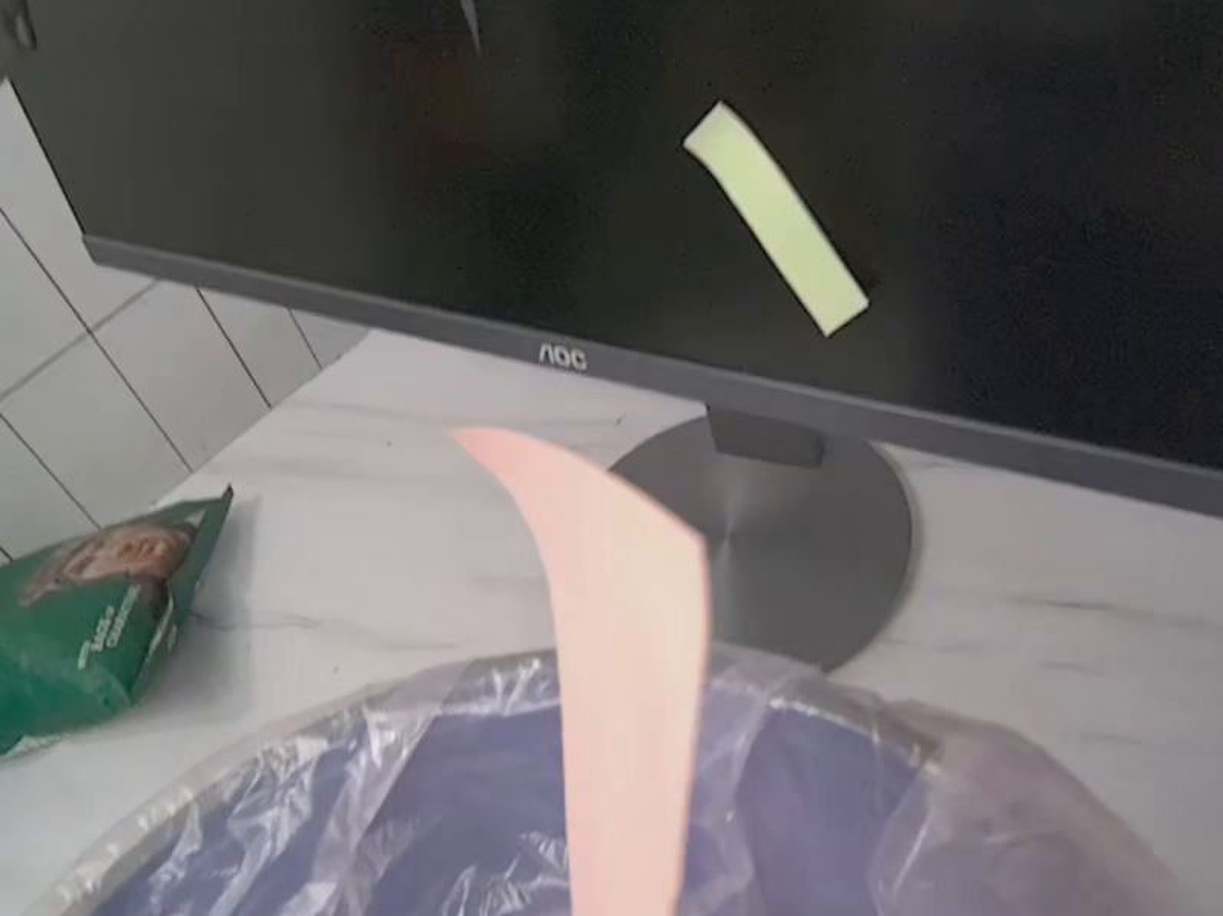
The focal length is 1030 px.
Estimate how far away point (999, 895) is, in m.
0.174
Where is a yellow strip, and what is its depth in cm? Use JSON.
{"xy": [729, 146], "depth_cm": 32.2}
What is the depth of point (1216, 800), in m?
0.443
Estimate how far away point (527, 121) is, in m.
0.366
